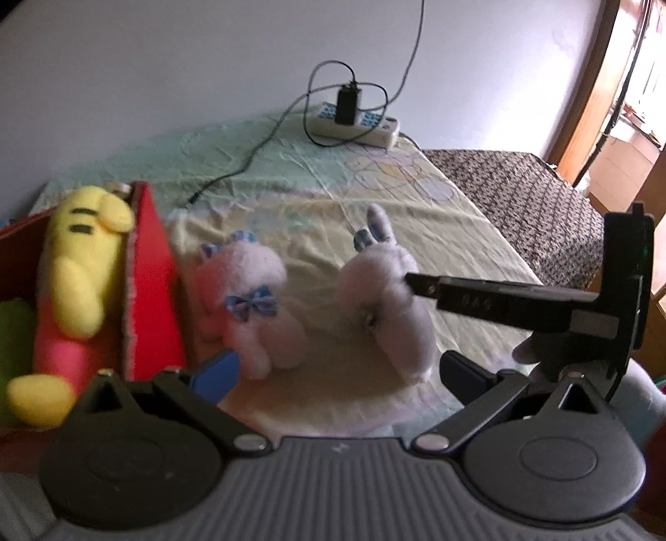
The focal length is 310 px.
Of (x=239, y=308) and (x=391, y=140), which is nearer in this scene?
(x=239, y=308)

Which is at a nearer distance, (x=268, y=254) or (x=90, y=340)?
(x=90, y=340)

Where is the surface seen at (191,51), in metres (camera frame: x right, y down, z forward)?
(-0.277, -0.414, 0.402)

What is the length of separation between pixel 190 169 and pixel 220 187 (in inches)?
3.49

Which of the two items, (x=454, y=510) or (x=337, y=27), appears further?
(x=337, y=27)

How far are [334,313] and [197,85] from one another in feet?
1.673

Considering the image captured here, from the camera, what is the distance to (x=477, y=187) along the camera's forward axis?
727mm

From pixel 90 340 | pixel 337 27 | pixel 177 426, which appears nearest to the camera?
pixel 177 426

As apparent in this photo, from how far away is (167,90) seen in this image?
0.439 meters

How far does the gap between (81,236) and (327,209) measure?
11.81 inches

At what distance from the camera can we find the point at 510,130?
86.9 centimetres

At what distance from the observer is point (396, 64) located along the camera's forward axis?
58.2 cm

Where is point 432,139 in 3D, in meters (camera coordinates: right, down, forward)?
(0.256, -0.397, 0.801)

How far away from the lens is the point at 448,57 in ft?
1.967

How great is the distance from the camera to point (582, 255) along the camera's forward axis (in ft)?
2.377

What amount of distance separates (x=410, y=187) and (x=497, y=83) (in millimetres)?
610

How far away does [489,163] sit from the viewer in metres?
0.837

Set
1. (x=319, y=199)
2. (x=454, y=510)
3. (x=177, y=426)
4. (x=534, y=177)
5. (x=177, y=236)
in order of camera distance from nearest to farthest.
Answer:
1. (x=454, y=510)
2. (x=177, y=426)
3. (x=177, y=236)
4. (x=319, y=199)
5. (x=534, y=177)

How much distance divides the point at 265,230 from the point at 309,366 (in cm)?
17.6

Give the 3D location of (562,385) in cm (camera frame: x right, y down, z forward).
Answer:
(6.8, 3.3, 7.4)

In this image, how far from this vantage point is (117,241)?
154 millimetres

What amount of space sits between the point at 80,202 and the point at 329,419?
9.45 inches

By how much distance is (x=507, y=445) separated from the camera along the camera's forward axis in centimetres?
5.4
